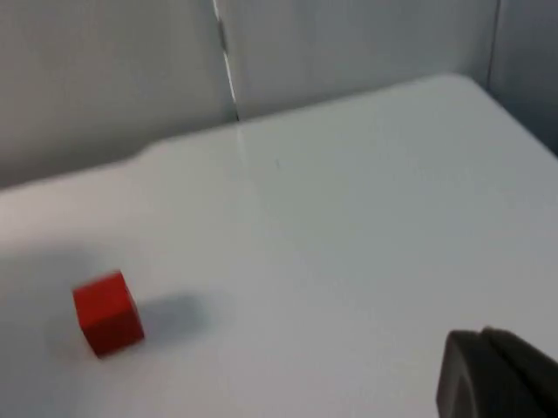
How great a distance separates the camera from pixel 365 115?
786 mm

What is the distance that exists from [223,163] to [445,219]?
30.6cm

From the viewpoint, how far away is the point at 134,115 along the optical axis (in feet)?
2.570

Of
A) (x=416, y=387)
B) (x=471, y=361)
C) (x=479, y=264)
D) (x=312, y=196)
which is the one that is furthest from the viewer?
(x=312, y=196)

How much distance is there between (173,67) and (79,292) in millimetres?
372

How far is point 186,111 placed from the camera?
2.616 feet

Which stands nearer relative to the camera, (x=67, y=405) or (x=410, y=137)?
(x=67, y=405)

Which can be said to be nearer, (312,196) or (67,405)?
(67,405)

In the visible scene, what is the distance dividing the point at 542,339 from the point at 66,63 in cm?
65.4

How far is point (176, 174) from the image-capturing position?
2.399 feet

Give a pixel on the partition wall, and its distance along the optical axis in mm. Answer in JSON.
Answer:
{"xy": [114, 78], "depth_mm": 743}

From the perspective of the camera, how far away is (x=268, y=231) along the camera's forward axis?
0.629 metres

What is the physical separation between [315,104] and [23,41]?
414mm

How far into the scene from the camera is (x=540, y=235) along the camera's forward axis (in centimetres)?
58.1

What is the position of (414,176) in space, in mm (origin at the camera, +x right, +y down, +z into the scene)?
(173, -61, 674)

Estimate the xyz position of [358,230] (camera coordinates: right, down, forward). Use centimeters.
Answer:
(9.3, 0.7, 61.4)

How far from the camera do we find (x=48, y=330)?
556 millimetres

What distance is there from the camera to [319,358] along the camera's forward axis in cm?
49.8
